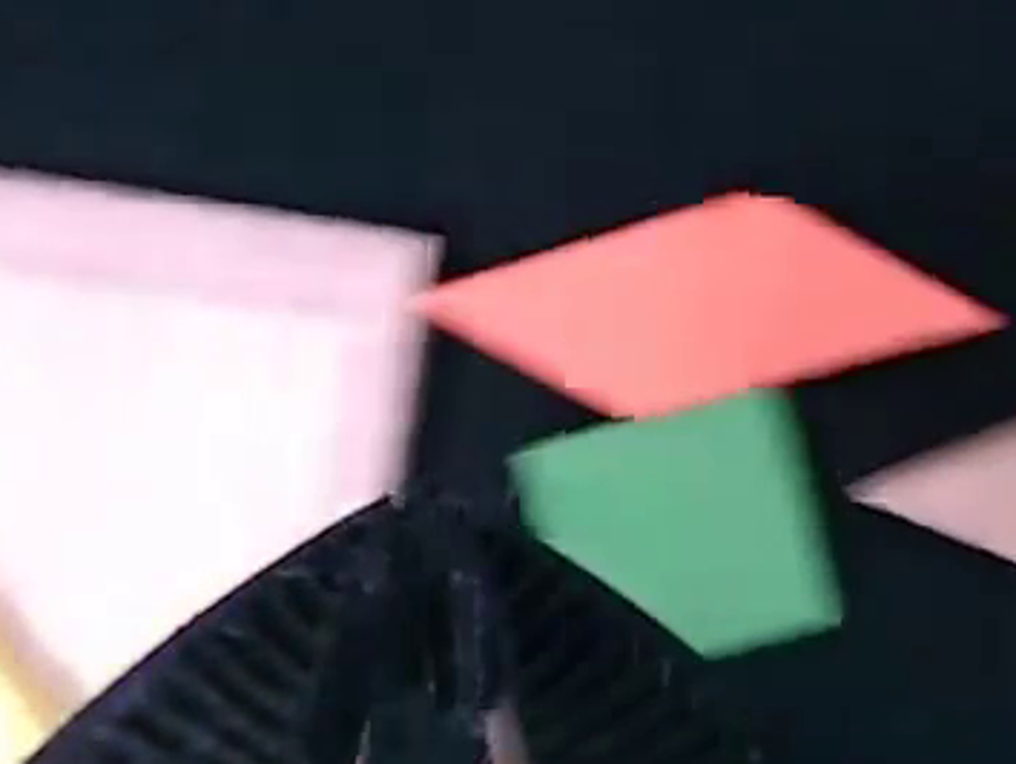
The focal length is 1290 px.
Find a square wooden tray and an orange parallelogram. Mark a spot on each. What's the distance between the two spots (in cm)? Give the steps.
Square wooden tray: pixel (35, 193), depth ≈ 18.1 cm
Orange parallelogram: pixel (707, 297), depth ≈ 17.9 cm
Gap across the image ≈ 9.5 cm
Depth gap = 18.1 - 17.9 = 0.2 cm
Total distance = √(gap across the image² + depth gap²) = √(9.5² + 0.2²) = 9.5 cm
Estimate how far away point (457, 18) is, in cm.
17.6
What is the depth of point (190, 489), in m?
0.188
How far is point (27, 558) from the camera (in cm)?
19.1
